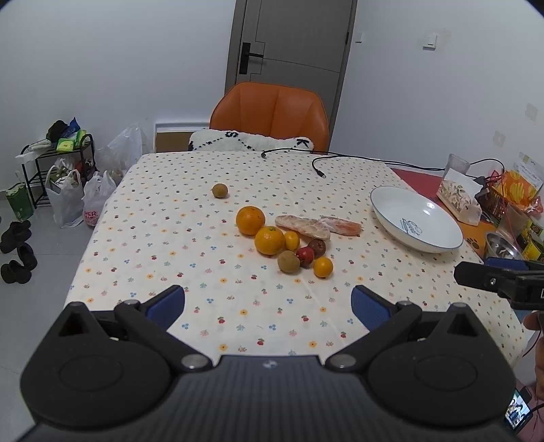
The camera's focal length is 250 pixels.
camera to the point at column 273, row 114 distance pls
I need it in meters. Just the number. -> 0.99
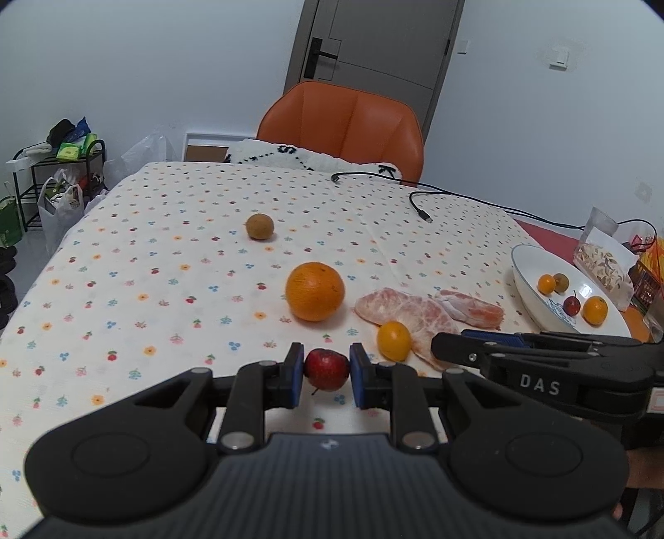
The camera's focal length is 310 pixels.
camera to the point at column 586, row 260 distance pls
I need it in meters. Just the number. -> 0.46
